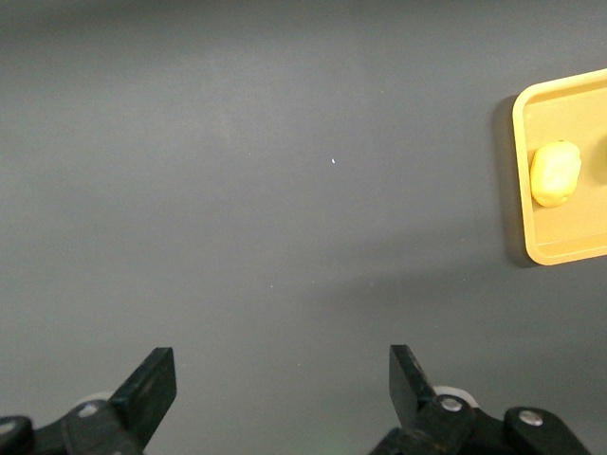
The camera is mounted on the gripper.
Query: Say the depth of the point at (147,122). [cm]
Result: 54 cm
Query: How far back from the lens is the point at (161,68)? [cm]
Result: 53 cm
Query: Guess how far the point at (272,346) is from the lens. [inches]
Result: 24 in
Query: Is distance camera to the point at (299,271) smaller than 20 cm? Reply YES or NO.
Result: NO
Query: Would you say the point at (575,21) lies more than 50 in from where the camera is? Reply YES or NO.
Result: NO
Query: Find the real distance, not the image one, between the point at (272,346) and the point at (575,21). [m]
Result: 0.65 m
